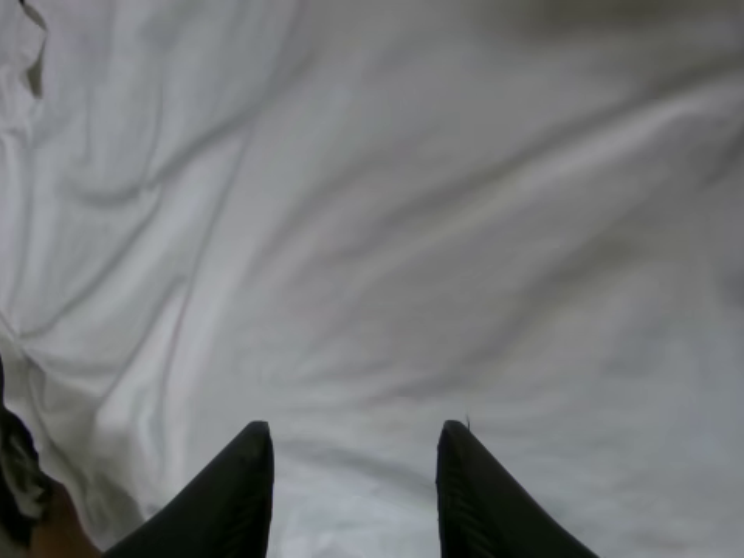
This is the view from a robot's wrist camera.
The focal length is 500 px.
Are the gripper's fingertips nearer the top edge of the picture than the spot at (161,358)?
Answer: no
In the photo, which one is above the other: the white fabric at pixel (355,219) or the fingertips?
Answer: the white fabric at pixel (355,219)
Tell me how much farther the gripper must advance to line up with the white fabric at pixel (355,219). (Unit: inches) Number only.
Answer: 5.6
